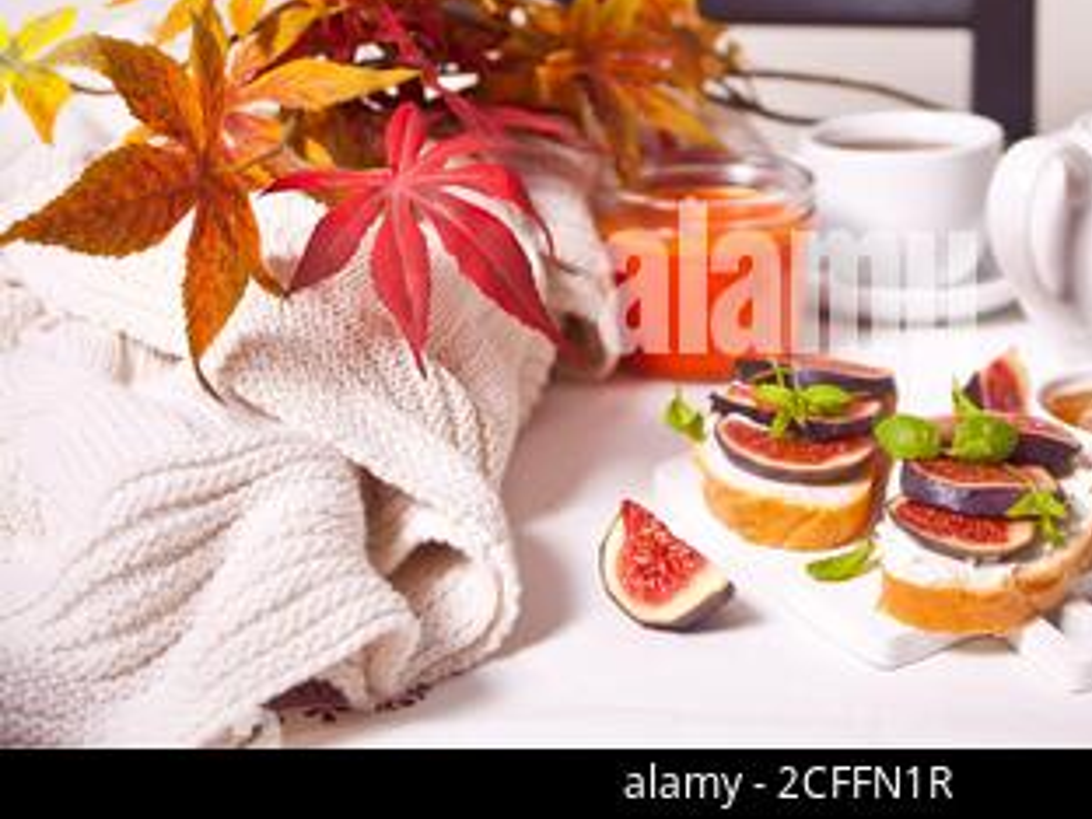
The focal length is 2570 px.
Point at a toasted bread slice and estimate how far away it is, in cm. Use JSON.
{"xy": [995, 582], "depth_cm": 91.3}
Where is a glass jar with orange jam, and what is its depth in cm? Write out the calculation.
Location: (708, 260)
Endpoints: (663, 376), (750, 155)
Size in pixels = sqrt((750 - 663)^2 + (376 - 155)^2) = 238 px
True size ≈ 10.6 cm
Depth = focal length * true size / size in pixels = 2570 * 10.6 / 238 = 114.5 cm
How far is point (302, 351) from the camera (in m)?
0.96
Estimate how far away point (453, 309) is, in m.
1.02
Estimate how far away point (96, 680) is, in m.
0.88
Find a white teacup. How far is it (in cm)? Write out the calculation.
Location: (901, 194)
Endpoints: (817, 201), (988, 187)
Size in pixels = sqrt((988 - 817)^2 + (201 - 187)^2) = 172 px
True size ≈ 8.2 cm
Depth = focal length * true size / size in pixels = 2570 * 8.2 / 172 = 122.5 cm
